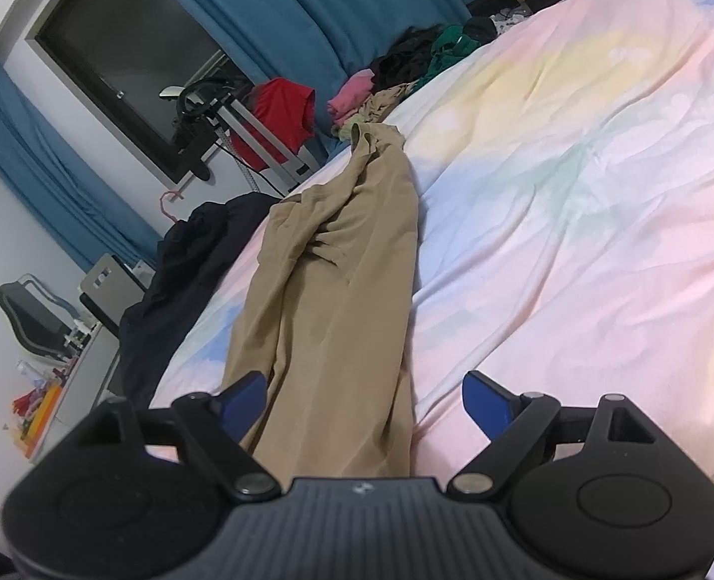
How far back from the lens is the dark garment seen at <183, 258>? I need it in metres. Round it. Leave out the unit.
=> 0.67
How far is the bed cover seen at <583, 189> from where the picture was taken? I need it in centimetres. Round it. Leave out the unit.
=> 27
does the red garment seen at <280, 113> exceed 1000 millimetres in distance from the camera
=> yes
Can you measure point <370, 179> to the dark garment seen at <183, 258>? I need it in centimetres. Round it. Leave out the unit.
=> 42
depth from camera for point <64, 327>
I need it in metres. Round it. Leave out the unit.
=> 1.43
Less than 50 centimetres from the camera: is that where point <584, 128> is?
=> yes
